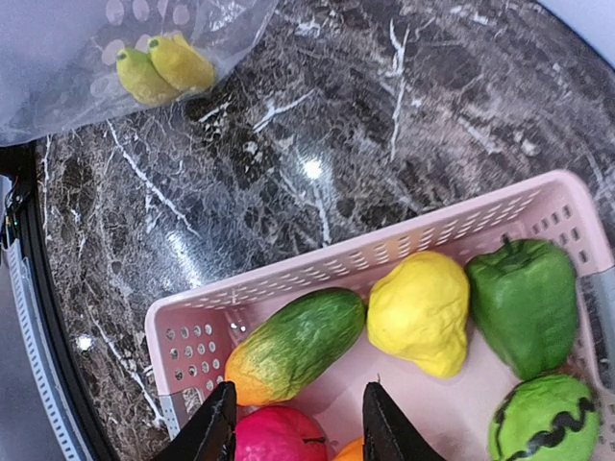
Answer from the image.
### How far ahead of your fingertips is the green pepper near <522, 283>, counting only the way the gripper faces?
2.6 inches.

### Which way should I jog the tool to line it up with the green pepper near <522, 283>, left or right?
Right.

